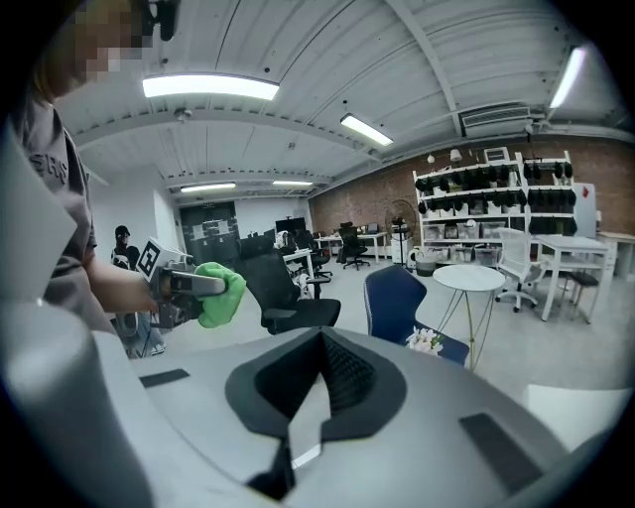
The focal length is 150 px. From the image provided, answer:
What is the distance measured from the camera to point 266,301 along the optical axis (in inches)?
43.46

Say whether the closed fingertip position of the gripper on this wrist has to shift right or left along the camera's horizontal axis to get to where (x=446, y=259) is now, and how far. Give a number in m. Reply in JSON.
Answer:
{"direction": "right", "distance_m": 2.443}

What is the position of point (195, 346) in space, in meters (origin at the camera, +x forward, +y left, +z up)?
(1.423, 1.618, -1.189)

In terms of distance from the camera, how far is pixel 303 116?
1.827 m

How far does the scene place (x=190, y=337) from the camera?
62.65 inches

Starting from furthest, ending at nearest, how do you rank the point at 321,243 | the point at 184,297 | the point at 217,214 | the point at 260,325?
1. the point at 321,243
2. the point at 217,214
3. the point at 260,325
4. the point at 184,297

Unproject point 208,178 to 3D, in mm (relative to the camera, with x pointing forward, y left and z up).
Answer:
(2811, 2630, 1807)

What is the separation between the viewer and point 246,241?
3.770 feet

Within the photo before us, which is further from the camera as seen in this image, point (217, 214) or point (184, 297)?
point (217, 214)

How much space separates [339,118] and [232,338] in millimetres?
3632

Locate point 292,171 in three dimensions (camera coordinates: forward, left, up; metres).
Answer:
(3.963, 0.830, 2.424)

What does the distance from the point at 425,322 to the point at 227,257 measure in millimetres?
5629

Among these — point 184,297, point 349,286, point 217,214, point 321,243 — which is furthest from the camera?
point 321,243

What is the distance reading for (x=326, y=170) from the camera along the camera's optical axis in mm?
4292

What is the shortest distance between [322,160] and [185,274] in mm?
4226

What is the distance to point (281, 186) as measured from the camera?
183.85 inches

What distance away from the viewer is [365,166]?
392.6 centimetres

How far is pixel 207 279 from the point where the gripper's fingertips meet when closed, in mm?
206

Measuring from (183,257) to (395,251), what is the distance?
3750 mm

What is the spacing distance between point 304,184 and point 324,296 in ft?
11.806

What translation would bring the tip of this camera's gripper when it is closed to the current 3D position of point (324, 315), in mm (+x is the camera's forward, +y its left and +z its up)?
(985, -37, -403)

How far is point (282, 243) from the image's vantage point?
3.809 meters

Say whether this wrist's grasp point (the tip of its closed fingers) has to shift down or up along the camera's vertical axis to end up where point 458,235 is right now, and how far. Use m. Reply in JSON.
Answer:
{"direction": "up", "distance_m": 0.410}

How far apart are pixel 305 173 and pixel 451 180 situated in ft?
12.591

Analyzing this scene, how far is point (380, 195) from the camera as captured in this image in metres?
3.921

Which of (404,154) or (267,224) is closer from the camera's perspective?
(404,154)

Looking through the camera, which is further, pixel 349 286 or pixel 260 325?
pixel 349 286
